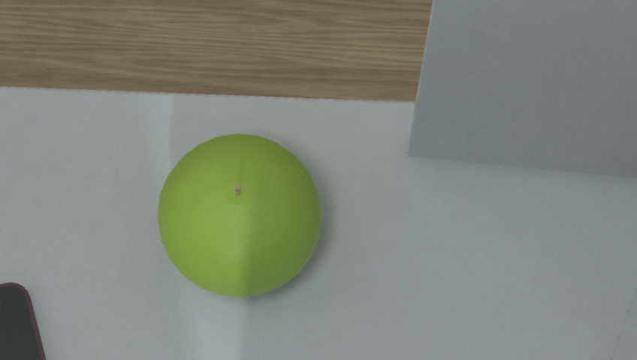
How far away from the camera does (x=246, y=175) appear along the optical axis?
1062 mm

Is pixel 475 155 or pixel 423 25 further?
pixel 423 25

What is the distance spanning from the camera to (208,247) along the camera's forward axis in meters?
1.059

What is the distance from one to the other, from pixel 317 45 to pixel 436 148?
0.717 metres

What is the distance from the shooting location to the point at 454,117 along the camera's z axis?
3.535ft

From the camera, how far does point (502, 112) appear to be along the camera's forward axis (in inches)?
41.90

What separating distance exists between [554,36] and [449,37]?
0.048 meters

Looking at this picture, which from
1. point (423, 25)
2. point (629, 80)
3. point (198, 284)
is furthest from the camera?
point (423, 25)

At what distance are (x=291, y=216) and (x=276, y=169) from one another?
0.082 ft

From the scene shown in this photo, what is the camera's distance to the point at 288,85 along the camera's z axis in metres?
1.822

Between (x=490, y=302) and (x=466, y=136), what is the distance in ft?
0.293

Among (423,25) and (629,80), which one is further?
(423,25)

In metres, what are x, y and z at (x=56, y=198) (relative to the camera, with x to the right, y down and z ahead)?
(-0.139, 0.010, 1.137)

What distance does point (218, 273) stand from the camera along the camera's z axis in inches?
41.97

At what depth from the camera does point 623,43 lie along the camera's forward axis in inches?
37.83

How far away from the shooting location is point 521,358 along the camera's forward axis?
43.87 inches

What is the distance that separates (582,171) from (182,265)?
0.731 feet

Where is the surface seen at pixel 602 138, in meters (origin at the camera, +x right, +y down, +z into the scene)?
(0.144, -0.021, 1.086)

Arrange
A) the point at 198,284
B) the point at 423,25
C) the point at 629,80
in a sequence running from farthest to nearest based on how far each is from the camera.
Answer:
1. the point at 423,25
2. the point at 198,284
3. the point at 629,80

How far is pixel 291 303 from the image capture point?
44.14 inches

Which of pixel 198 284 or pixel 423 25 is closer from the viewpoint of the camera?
pixel 198 284

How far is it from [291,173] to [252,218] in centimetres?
3.3

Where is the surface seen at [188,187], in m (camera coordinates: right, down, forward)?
(-0.065, 0.004, 1.066)
